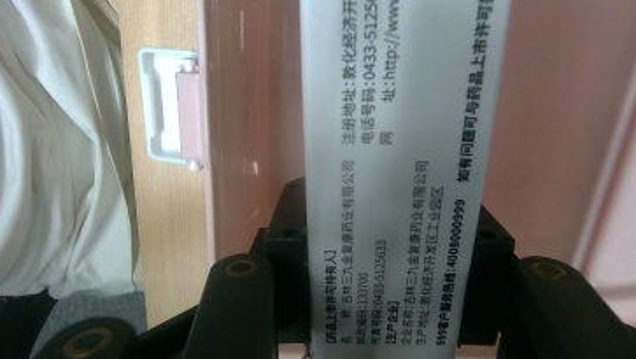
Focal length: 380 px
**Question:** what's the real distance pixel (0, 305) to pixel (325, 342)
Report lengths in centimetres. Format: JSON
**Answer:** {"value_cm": 52}

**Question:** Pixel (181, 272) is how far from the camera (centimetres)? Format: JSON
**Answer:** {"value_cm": 29}

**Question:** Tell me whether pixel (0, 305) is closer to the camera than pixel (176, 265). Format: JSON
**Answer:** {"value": false}

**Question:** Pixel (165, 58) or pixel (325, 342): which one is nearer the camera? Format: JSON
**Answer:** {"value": "pixel (325, 342)"}

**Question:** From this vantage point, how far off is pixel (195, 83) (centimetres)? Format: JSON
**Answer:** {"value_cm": 14}

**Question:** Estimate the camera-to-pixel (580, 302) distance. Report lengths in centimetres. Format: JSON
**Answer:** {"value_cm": 6}

